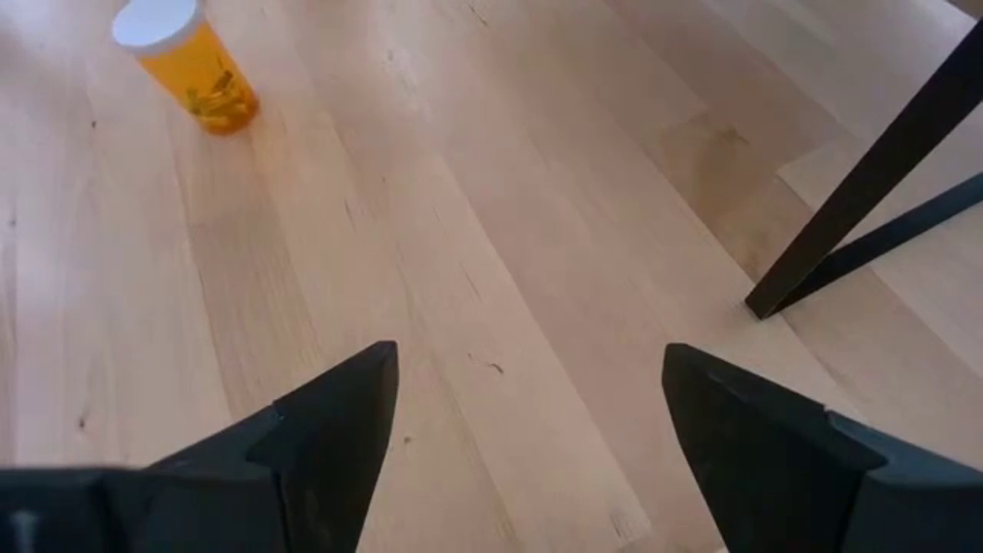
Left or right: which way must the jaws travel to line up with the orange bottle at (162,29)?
Left

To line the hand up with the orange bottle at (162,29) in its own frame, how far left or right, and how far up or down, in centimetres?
17.1cm to the left, 8.4cm up

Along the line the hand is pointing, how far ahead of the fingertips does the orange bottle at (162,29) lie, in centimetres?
17.2cm

